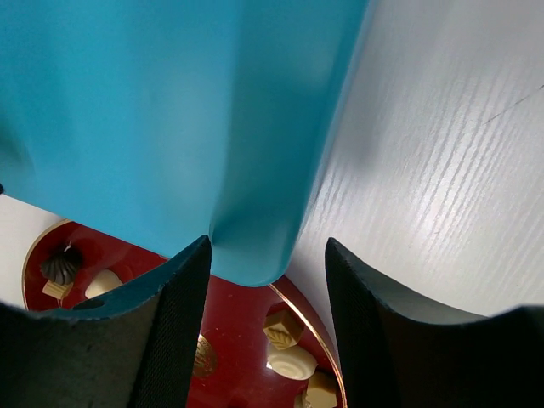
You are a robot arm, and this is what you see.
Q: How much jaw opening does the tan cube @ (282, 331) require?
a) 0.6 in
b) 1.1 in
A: b) 1.1 in
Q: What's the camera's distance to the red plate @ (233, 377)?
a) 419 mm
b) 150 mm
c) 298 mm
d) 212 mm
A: c) 298 mm
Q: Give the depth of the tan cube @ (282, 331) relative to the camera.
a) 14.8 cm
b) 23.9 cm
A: b) 23.9 cm
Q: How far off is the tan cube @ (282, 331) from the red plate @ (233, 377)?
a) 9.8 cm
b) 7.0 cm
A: a) 9.8 cm
